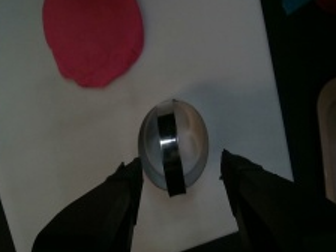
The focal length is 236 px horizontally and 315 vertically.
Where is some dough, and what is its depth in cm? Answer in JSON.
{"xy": [92, 23], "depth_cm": 20.1}
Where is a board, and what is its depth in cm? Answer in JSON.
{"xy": [204, 38], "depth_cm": 20.4}
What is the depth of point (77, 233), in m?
0.075
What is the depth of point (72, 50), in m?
0.205
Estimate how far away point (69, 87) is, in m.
0.211
